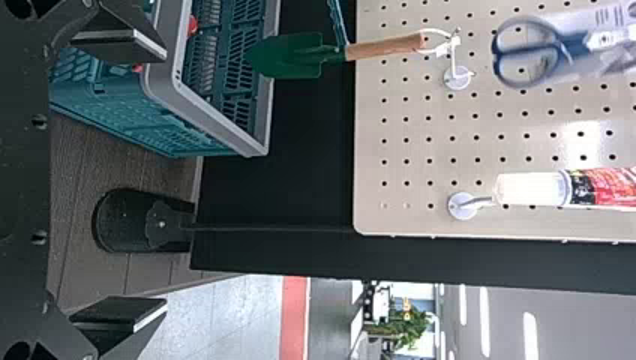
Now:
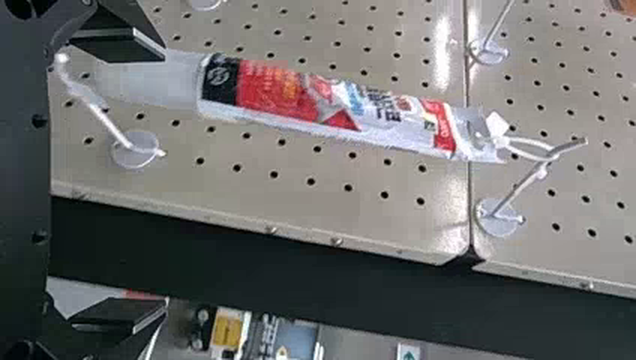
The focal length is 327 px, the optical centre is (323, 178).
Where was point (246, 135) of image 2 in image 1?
hidden
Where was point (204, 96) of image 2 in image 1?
[572, 202]
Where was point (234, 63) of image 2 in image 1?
[587, 180]
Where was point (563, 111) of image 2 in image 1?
out of view
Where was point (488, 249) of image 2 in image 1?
out of view
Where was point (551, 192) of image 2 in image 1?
out of view
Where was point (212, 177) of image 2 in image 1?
[518, 215]
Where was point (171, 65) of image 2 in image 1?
[550, 189]
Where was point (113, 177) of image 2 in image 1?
[455, 226]
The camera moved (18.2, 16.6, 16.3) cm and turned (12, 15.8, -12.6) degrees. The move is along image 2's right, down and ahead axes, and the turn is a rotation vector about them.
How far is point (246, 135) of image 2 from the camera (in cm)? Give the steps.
Match in image 1: hidden, so can't triangulate
Depth by eye ≈ 26.6 cm
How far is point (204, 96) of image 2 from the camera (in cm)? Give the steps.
Match in image 1: (572, 202)
Lens distortion: small
With the camera's turn undone = (572, 202) rotated by (-12, -15.8, 12.6) degrees = (444, 304)
Parallax in x = 444 - 204 = 240 px
Pixels from centre = 444 - 323 = 121 px
Depth = (focal length * move right - pixels from centre * move ahead) / parallax = (327 * 18.2 - 121 * 16.3) / 240 = (5951.4 - 1972.3) / 240 = 3979.1 / 240 = 16.6 cm
